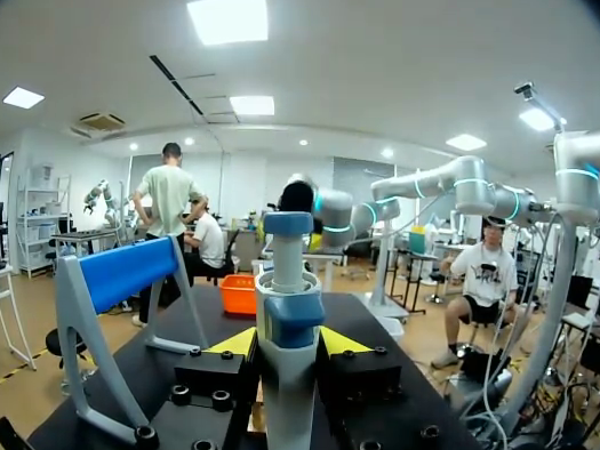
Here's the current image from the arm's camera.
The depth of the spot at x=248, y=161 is 17.9 feet.
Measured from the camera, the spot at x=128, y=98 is 7.7 feet away.
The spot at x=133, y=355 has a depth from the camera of 1.3 feet.
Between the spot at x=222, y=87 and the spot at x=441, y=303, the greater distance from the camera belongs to the spot at x=441, y=303.
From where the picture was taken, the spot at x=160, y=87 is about 7.5 feet away.
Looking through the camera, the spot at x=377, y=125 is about 12.1 feet away.
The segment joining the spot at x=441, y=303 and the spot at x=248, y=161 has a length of 15.9 feet.
